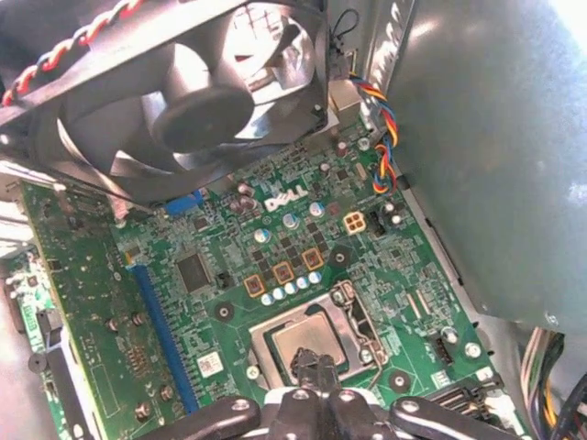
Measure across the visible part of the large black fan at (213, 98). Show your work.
Actual size ≈ 9.4 cm
Edge pixels: (66, 173), (327, 41)
Size in the image = √((327 - 66)² + (173 - 41)²) = 292 px
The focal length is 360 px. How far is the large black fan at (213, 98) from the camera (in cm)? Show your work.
Depth = focal length × actual size / size in the image = 360 × 9.4 / 292 = 11.6 cm
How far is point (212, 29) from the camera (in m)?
0.10
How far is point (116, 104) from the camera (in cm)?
11.2
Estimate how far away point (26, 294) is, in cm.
23.1
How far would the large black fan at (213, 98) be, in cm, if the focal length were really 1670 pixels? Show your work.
Depth = focal length × actual size / size in the image = 1670 × 9.4 / 292 = 53.8 cm
